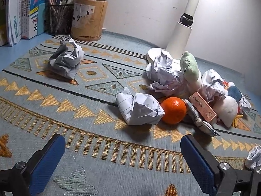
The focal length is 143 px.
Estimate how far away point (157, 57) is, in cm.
26.5
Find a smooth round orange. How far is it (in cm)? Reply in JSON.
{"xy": [173, 110], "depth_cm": 18.6}
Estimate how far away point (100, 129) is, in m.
0.17
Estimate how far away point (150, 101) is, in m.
0.18
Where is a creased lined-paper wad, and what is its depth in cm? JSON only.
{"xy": [139, 108], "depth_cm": 16.3}
